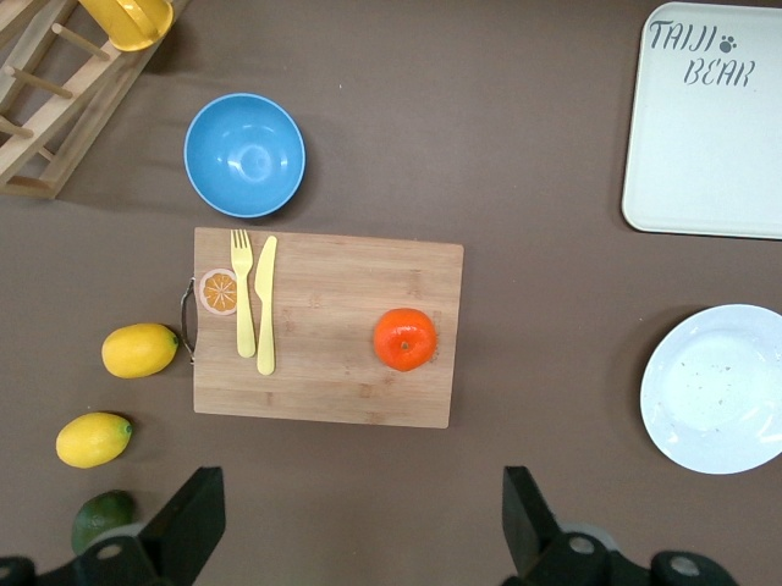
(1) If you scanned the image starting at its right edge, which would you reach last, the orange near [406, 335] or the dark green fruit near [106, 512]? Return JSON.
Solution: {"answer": "the dark green fruit"}
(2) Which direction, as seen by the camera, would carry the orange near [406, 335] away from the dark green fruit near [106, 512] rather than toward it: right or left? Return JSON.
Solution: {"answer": "right"}
